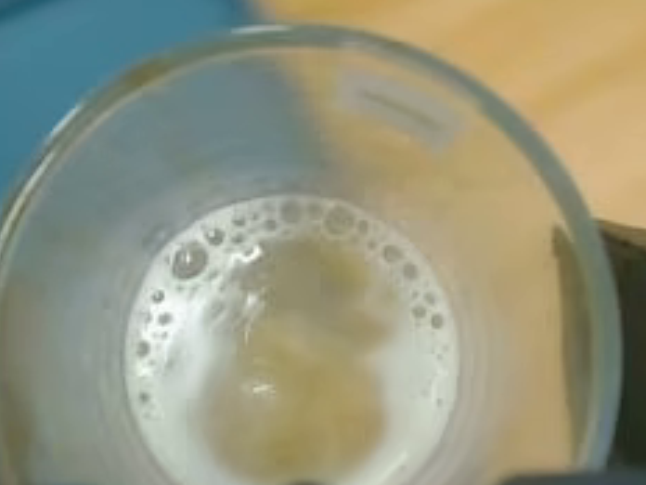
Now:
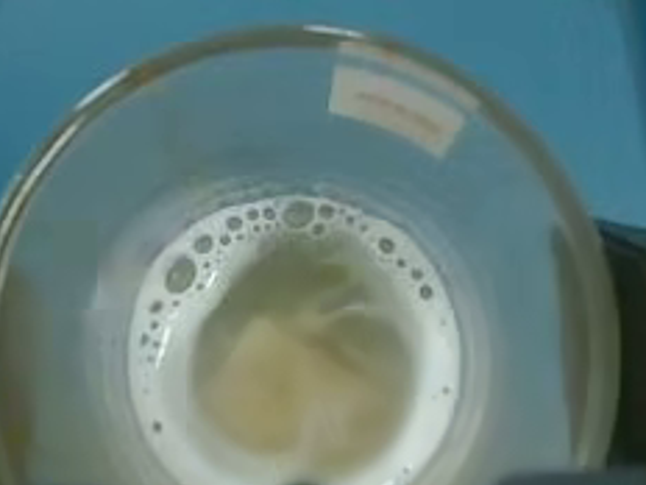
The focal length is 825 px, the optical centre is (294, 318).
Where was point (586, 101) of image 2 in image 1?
hidden
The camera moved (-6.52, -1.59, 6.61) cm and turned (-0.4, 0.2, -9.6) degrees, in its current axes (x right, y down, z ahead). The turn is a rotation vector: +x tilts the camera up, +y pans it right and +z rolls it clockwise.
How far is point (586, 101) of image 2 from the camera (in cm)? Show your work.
Same point in image 1: hidden, so can't triangulate
Depth by eye ≈ 17.5 cm
